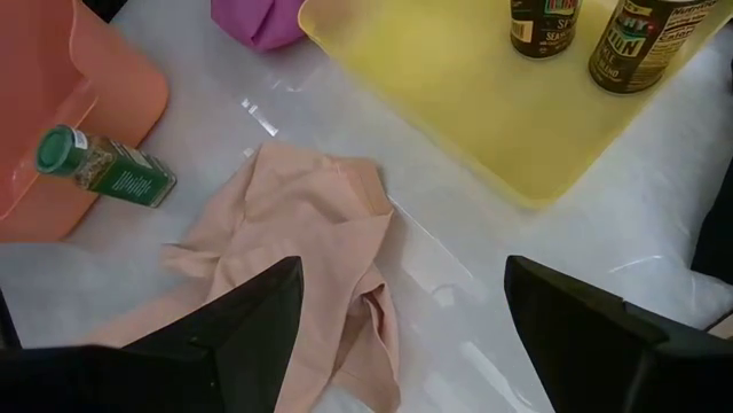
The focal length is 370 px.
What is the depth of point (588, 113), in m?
0.284
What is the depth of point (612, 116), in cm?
27.8
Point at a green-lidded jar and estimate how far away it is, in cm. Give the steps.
Pixel: (110, 170)
Endpoints: (97, 192), (115, 141)
Size in the image = √((115 − 97)² + (192 − 141)²) = 54 px
Actual size ≈ 5.0 cm
Depth = focal length × actual size / size in the image = 370 × 5.0 / 54 = 34.3 cm
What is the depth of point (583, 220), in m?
0.269
